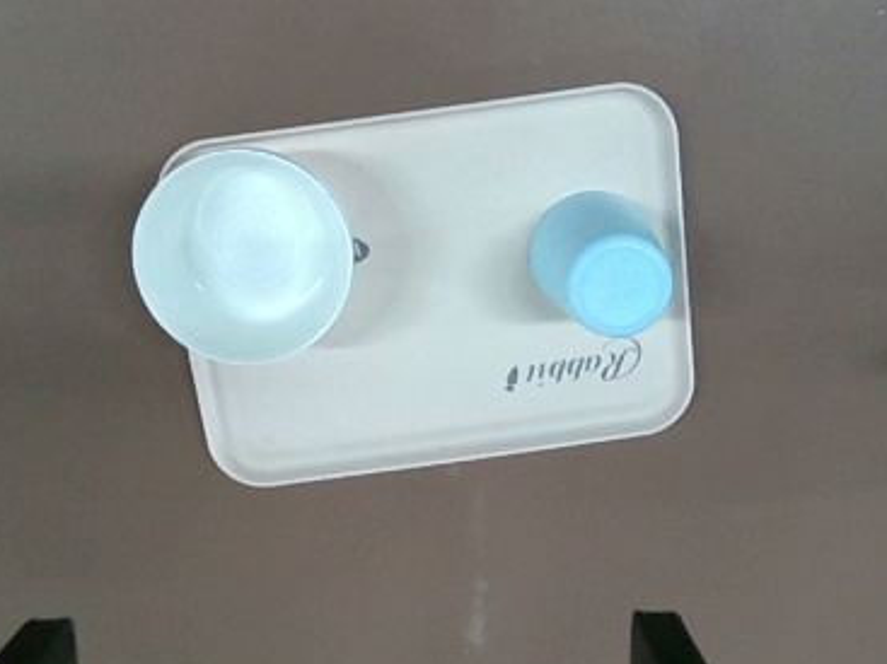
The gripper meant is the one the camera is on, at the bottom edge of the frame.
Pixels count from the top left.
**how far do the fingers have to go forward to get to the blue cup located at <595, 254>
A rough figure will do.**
Approximately 326 millimetres

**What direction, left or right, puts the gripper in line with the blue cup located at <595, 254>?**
Right

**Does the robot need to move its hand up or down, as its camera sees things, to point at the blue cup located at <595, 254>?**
Up

